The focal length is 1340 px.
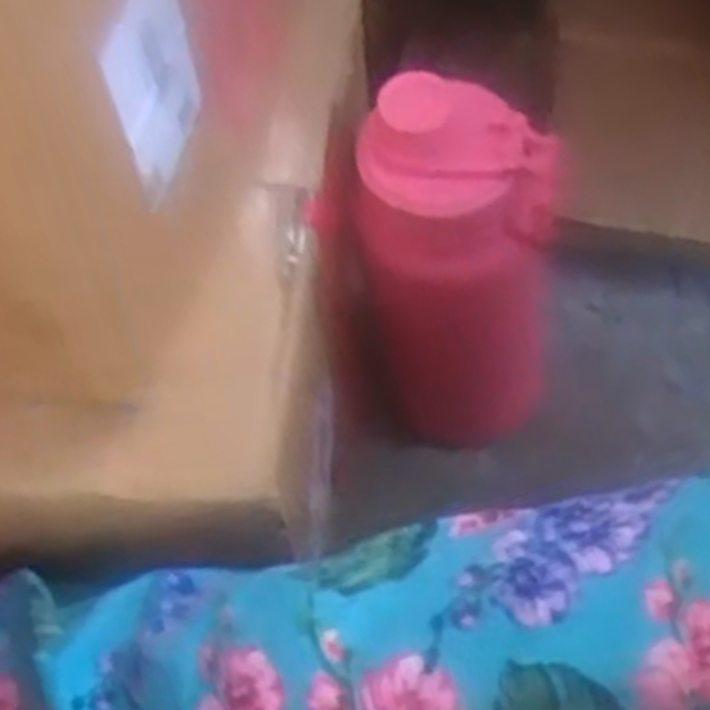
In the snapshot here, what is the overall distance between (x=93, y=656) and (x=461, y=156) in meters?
0.227

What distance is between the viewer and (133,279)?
1.402 feet

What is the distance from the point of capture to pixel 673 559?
39.2 cm

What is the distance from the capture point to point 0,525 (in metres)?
0.509

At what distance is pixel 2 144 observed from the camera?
0.361 meters

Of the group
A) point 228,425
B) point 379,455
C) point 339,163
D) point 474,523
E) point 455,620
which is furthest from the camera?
point 379,455

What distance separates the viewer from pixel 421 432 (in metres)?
0.707

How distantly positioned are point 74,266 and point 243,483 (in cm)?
11.1

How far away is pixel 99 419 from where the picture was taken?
48.7cm

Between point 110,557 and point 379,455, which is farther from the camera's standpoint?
point 379,455

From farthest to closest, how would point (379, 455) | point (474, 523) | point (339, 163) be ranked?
point (379, 455) > point (339, 163) > point (474, 523)

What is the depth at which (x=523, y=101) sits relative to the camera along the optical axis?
749mm

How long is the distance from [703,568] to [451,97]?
0.221 m

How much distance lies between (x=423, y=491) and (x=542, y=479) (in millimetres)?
62

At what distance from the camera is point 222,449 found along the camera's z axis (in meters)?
0.484

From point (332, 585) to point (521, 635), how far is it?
6.1 centimetres

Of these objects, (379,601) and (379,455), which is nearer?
(379,601)

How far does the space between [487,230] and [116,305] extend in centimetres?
17.6

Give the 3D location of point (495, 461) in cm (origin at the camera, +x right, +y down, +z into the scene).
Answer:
(7.3, 5.5, 69.7)

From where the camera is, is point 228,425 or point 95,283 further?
point 228,425

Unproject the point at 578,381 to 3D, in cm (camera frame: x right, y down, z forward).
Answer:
(12.0, 1.4, 71.7)

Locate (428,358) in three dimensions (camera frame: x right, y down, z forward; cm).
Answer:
(4.0, 0.2, 71.6)

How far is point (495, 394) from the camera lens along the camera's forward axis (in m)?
0.715
